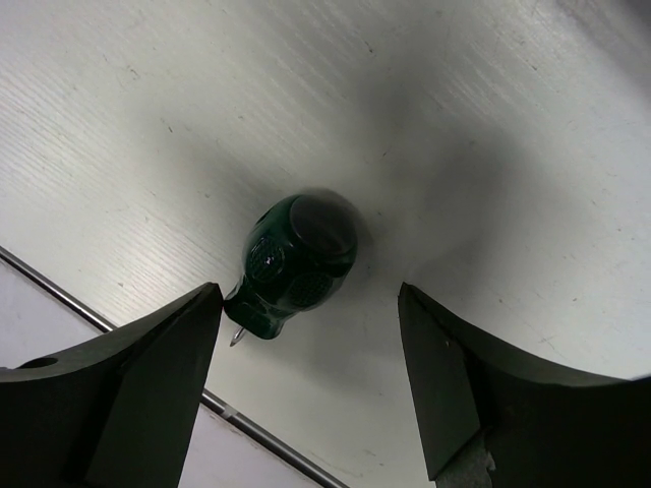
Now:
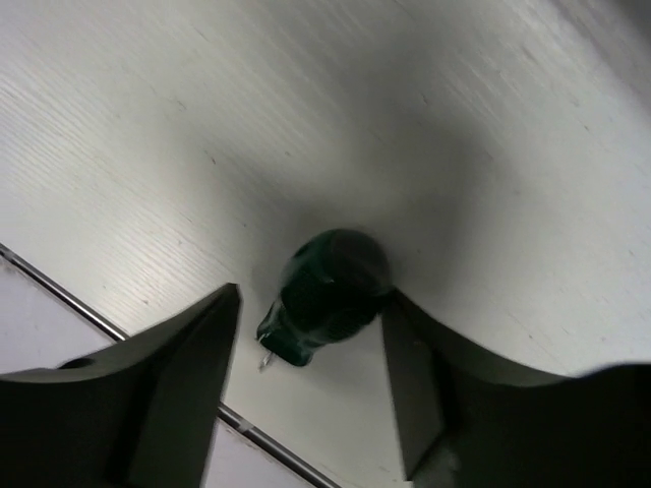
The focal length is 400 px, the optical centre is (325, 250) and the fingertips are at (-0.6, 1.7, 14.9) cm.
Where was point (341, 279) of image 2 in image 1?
[301, 243]
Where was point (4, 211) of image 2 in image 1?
out of view
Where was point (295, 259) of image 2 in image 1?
[256, 226]
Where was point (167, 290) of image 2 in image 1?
[140, 270]
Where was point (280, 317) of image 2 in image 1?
[244, 288]
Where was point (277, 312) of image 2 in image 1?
[241, 283]
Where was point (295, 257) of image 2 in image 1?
[257, 225]
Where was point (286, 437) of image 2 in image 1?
[272, 424]
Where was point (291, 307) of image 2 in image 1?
[254, 276]
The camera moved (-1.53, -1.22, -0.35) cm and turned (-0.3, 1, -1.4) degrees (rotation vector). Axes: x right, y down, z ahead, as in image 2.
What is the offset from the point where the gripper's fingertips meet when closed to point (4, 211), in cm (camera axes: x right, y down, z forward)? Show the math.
Match in image 1: out of view, so can't triangulate
Depth by eye ≈ 19.0 cm
Right of the camera ≈ -15.5 cm
Down from the camera ≈ -1.8 cm
Offset = (right, down, depth) - fingertips = (-15.5, -1.8, 19.0) - (-0.6, 1.7, 14.9) = (-14.9, -3.5, 4.1) cm
Between the fingers? no
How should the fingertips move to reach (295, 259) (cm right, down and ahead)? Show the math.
Match in image 1: (256, 226)
Lens distortion: small
With the camera's turn undone = (256, 226) rotated by (0.3, -1, 1.4) degrees = (249, 222)
Parallax in x = 249 - 295 = -46 px
Pixels from centre = 249 - 325 = -76 px
Depth = (focal length * move right - pixels from centre * move ahead) / parallax = (400 * (-1.53) - (-76) * (-0.35)) / (-46) = (-612 - 26.6) / (-46) = -638.6 / (-46) = 13.9 cm
Right of the camera = (x - centre x) * depth / focal length = (295 - 325) * 13.9 / 400 = -1.0 cm
Down from the camera = (y - centre y) * depth / focal length = (259 - 250) * 13.9 / 400 = 0.3 cm
Offset = (right, down, depth) - fingertips = (-1.0, 0.3, 13.9) - (-0.6, 1.7, 14.9) = (-0.4, -1.4, -1.0) cm
Between the fingers? maybe
